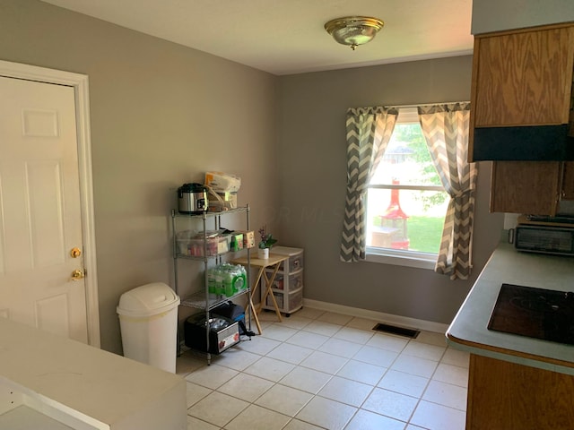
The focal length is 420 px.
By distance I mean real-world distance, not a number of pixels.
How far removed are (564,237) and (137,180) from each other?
3.04m

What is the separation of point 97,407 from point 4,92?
6.79ft

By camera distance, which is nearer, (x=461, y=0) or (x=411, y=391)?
(x=461, y=0)

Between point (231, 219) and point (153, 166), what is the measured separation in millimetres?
1061

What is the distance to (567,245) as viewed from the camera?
9.57 feet

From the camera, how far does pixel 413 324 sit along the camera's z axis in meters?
4.12

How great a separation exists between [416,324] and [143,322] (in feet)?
8.42

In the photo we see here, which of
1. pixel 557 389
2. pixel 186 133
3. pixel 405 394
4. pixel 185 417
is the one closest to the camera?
pixel 185 417

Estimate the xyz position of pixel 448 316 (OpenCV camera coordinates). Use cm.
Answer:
(151, 95, 396)

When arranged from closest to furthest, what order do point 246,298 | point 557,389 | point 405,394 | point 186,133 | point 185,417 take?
point 185,417 → point 557,389 → point 405,394 → point 186,133 → point 246,298

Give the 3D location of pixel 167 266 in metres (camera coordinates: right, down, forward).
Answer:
(-0.96, 0.42, 3.41)

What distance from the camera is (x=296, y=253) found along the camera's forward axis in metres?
4.43

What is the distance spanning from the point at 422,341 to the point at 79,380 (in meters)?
3.33

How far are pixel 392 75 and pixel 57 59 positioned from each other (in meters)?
2.79

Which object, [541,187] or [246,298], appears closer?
[541,187]

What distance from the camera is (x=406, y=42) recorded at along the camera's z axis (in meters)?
3.31

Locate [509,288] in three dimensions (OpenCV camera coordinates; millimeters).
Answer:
(1207, 396, 2295)

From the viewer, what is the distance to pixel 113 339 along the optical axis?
119 inches

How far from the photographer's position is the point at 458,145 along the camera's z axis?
3.68 meters

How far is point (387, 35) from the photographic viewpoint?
123 inches

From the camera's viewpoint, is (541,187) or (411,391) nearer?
(541,187)

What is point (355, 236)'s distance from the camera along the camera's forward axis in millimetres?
4238

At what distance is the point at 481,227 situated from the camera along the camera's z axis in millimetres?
3725
